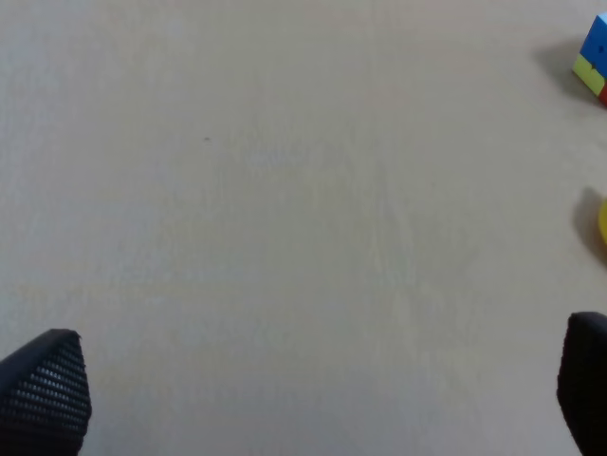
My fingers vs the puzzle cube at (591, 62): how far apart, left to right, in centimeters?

23.0 cm right

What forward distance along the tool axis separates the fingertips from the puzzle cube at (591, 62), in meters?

0.381 m

